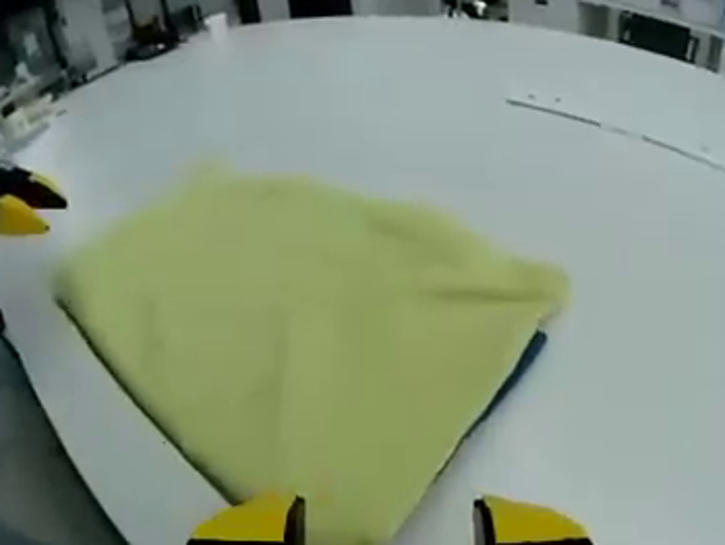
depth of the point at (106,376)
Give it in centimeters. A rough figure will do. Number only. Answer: 25
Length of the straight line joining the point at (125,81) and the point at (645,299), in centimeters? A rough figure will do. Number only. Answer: 141
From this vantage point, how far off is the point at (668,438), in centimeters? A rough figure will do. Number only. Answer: 17
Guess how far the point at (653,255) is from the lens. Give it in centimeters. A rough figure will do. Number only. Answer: 27
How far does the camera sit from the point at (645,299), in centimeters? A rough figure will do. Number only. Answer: 24
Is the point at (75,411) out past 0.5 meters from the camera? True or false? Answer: False
